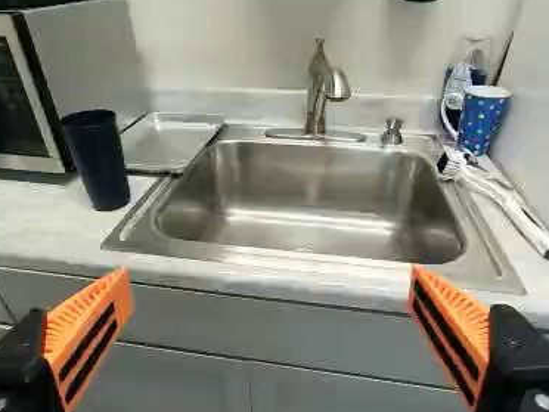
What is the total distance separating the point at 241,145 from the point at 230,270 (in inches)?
16.41

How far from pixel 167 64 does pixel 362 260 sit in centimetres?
73.7

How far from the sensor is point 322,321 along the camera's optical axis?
1.662ft

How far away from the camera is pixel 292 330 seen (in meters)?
0.526

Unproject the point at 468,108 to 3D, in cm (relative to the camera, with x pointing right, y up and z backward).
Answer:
(40.5, 20.4, -73.2)

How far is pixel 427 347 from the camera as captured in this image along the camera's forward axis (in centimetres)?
50.2

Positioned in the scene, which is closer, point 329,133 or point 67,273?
point 67,273

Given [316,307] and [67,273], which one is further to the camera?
[67,273]

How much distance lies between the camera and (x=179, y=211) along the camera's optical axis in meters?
0.670

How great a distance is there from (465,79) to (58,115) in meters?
0.832

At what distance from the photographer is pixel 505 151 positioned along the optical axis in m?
0.722

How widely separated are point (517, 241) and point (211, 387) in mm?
565

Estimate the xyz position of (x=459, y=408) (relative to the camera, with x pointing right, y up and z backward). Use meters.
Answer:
(0.290, -0.317, -0.559)

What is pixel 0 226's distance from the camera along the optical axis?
0.581 meters

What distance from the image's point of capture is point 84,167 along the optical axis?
1.838 ft

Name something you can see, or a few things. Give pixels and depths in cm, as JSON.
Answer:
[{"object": "white brush", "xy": [498, 194], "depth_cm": 62.6}, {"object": "flat metal tray", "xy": [170, 141], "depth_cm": 83.6}, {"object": "steel sink", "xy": [300, 259], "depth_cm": 52.1}, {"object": "blue patterned cup", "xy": [481, 120], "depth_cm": 72.3}, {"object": "dark blue cup", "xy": [98, 161], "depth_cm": 55.3}, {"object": "microwave", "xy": [43, 80], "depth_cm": 57.3}]

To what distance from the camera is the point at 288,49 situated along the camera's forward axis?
85.7cm

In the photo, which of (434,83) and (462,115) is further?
(434,83)
